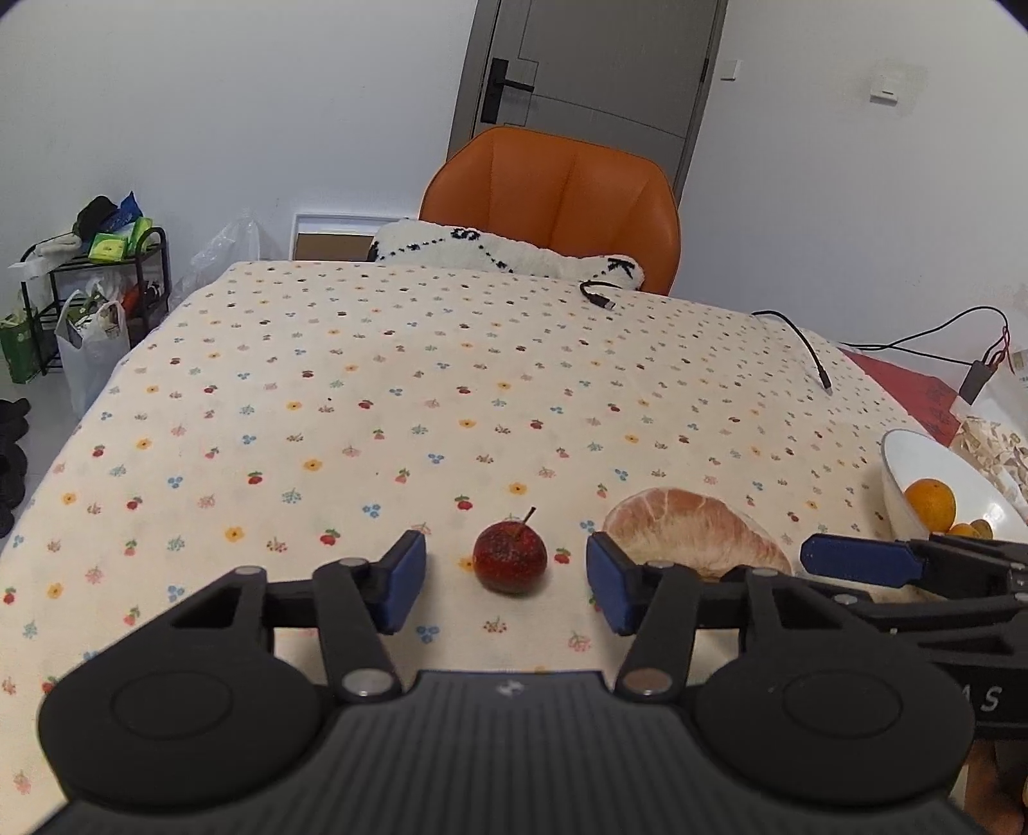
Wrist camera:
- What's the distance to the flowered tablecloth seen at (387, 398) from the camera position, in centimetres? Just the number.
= 24.5
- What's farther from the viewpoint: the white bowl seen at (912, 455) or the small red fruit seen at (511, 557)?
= white bowl
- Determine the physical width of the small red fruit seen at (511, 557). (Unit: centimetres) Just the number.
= 2.5
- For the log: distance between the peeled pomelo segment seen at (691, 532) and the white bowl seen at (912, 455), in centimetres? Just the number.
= 24.0
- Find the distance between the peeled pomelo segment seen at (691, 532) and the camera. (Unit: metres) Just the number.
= 0.180
